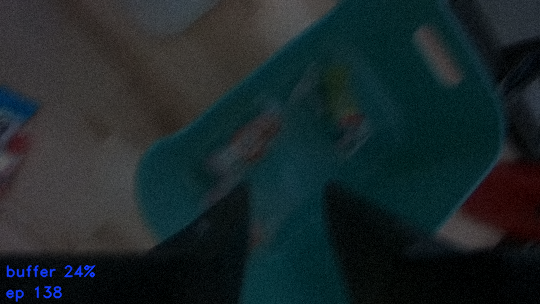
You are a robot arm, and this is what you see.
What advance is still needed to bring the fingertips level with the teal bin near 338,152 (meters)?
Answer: 0.119 m
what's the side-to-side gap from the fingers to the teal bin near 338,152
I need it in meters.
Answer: Right 0.048 m
